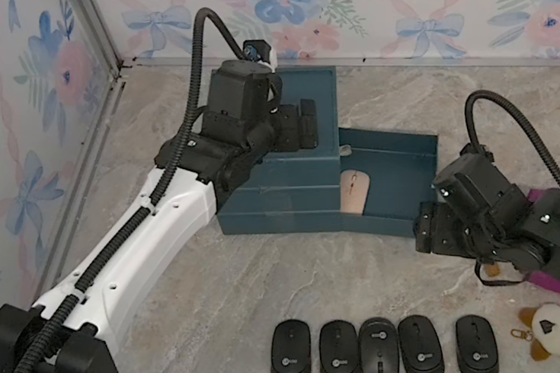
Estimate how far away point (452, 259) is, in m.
0.954
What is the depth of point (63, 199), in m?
1.077
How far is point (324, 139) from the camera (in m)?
0.826
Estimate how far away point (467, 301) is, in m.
0.907
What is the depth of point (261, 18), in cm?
119.2
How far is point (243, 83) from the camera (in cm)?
61.1
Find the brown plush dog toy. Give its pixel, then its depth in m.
(552, 329), 0.847 m
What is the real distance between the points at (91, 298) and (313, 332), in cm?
47.9
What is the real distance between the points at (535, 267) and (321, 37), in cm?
78.5
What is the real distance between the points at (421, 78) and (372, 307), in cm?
51.0
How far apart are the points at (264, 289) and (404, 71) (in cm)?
54.7
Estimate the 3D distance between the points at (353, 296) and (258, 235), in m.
0.197
